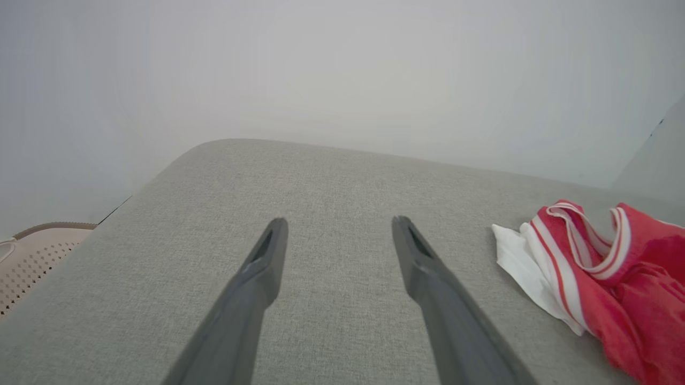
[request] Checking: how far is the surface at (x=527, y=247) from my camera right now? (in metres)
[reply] 0.273m
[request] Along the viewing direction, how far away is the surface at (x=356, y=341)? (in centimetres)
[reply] 20.3cm
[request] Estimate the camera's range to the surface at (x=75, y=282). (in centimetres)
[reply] 22.2cm
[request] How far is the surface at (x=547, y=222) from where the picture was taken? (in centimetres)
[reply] 28.2cm
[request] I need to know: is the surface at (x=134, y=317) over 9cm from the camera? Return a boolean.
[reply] true
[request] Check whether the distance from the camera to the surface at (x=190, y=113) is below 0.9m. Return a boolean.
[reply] true
